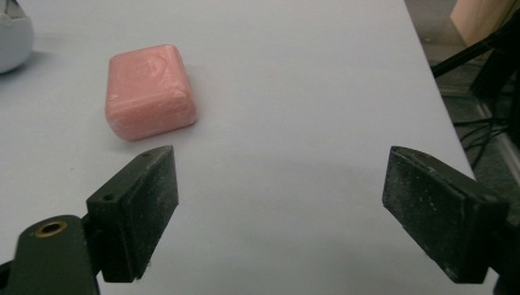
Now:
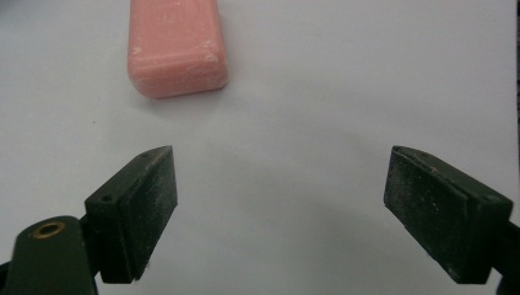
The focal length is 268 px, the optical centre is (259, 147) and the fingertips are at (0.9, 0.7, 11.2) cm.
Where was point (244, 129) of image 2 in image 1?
[216, 153]
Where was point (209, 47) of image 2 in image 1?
[177, 86]
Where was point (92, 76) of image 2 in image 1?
[72, 133]
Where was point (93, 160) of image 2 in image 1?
[69, 201]
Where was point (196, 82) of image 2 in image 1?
[168, 119]
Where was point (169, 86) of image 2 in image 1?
[144, 124]
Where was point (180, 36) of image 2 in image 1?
[152, 82]
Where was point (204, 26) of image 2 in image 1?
[171, 73]
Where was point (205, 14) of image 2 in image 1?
[172, 65]
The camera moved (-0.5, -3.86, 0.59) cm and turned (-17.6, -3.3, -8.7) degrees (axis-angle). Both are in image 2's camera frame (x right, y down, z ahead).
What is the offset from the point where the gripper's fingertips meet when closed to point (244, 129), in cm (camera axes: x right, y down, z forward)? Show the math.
In image 1: (216, 153)
Lens distortion: small
Corrected for the turn = (216, 153) rotated by (17.6, 3.3, 8.7) degrees = (236, 63)
Disparity in y = 63 - 129 = -66 px
Pixels from centre = 63 - 147 = -84 px
Depth = (focal length * move down - pixels from centre * move ahead) / disparity = (268 * (-3.86) - (-84) * 0.59) / (-66) = (-1034.48 - (-49.56)) / (-66) = -984.92 / (-66) = 14.9 cm
Right of the camera = (x - centre x) * depth / focal length = (244 - 259) * 14.9 / 268 = -0.8 cm
Down from the camera = (y - centre y) * depth / focal length = (129 - 147) * 14.9 / 268 = -1.0 cm
From the fingertips = (right, down, depth) - fingertips = (-0.8, -1.0, 14.9) - (0.9, 0.7, 11.2) = (-1.7, -1.7, 3.7) cm
Would closing now pinch that exact spot? no
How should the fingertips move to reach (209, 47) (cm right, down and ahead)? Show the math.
In image 1: (177, 86)
Lens distortion: small
Corrected for the turn = (177, 86) rotated by (17.6, 3.3, 8.7) degrees = (202, -21)
Disparity in y = -21 - 47 = -68 px
Pixels from centre = -21 - 147 = -168 px
Depth = (focal length * move down - pixels from centre * move ahead) / disparity = (268 * (-3.86) - (-168) * 0.59) / (-68) = (-1034.48 - (-99.12)) / (-68) = -935.36 / (-68) = 13.8 cm
Right of the camera = (x - centre x) * depth / focal length = (209 - 259) * 13.8 / 268 = -2.6 cm
Down from the camera = (y - centre y) * depth / focal length = (47 - 147) * 13.8 / 268 = -5.1 cm
From the fingertips = (right, down, depth) - fingertips = (-2.6, -5.1, 13.8) - (0.9, 0.7, 11.2) = (-3.5, -5.8, 2.6) cm
Would closing now pinch that exact spot? no
